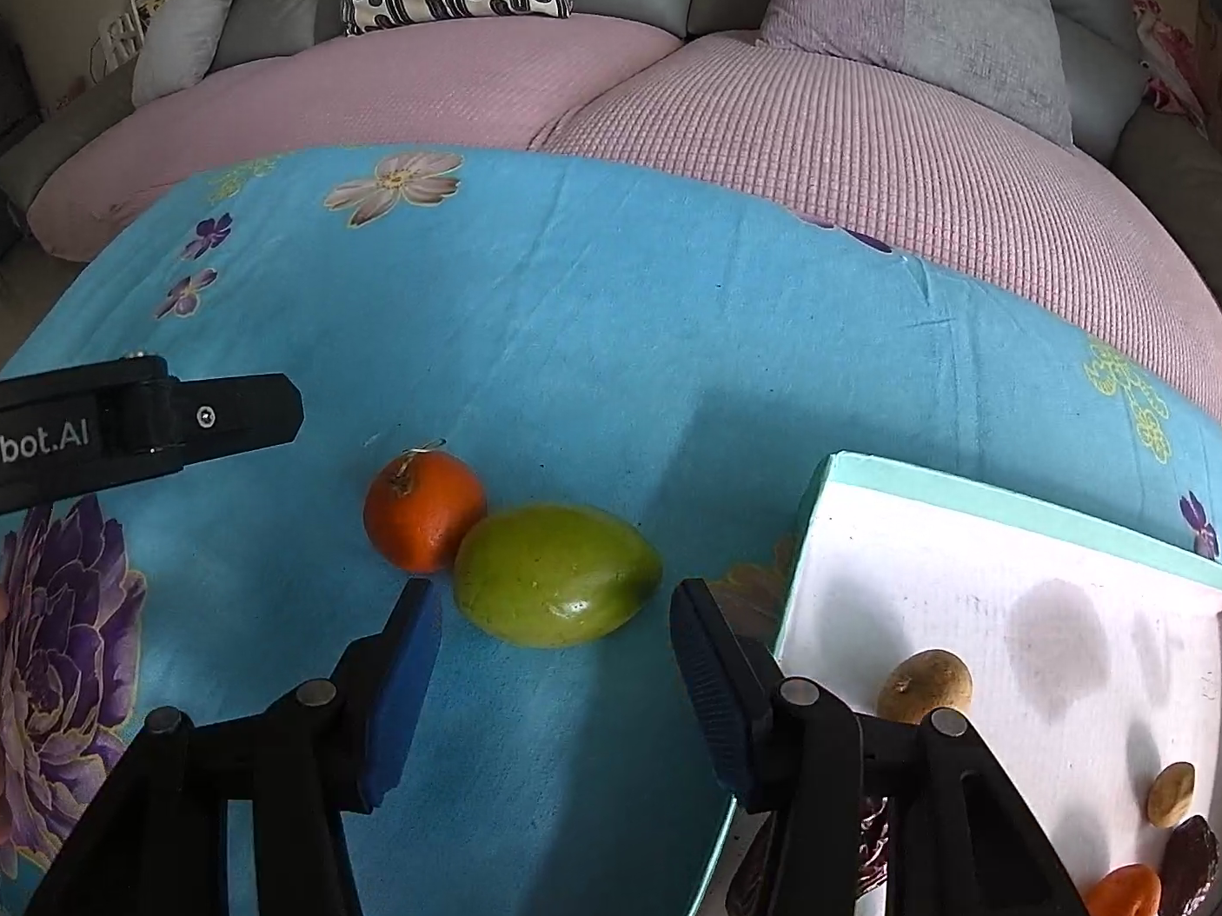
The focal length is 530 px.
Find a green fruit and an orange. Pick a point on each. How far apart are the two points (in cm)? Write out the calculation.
Green fruit: at (546, 576), depth ≈ 12.2 cm
Orange: at (425, 498), depth ≈ 13.9 cm
Offset across the image ≈ 3.6 cm
Depth offset = 13.9 − 12.2 = 1.7 cm
Straight-line distance = √(offset across the image² + depth offset²) = √(3.6² + 1.7²) = 4.0 cm
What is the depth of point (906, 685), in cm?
10.1
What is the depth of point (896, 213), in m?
0.25
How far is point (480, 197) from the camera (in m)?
0.26
